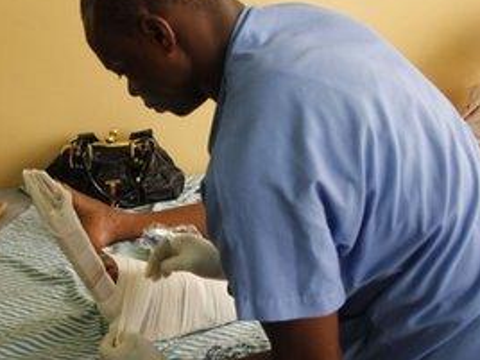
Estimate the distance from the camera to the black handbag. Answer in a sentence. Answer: The depth of the black handbag is 2.40 meters.
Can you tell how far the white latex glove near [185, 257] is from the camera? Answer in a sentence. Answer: In this image, the depth of the white latex glove near [185, 257] is roughly 1.72 meters.
